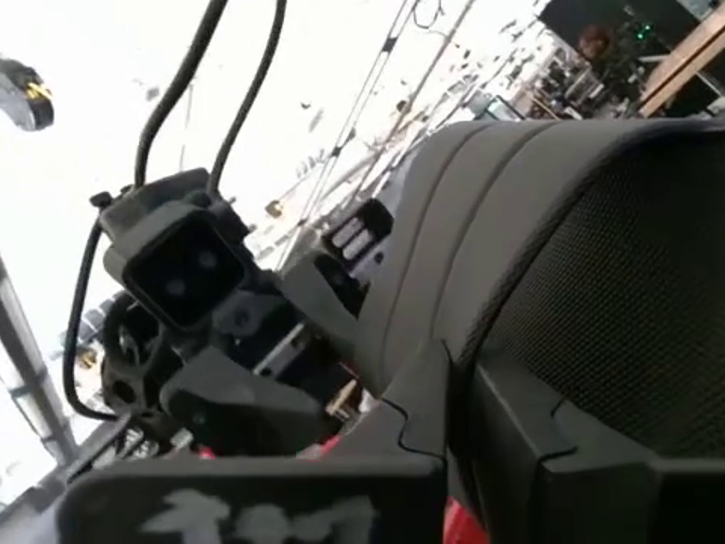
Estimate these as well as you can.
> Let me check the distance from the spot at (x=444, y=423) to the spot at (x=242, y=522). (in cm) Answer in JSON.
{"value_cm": 3.6}
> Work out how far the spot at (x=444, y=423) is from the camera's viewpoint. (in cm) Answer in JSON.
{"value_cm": 6.6}
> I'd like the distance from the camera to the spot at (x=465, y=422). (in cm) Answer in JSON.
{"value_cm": 8.9}
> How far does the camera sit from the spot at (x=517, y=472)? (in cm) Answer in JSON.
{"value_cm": 6.3}
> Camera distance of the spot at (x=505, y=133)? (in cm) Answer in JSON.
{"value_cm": 12.1}
